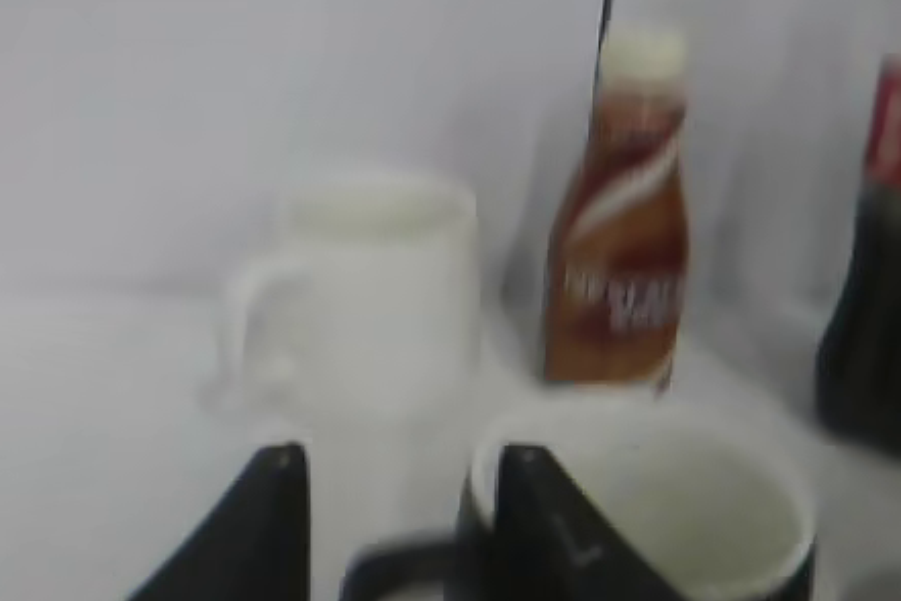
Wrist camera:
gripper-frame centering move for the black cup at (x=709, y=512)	right by 8 centimetres / down by 8 centimetres
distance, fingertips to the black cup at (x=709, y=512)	17 centimetres
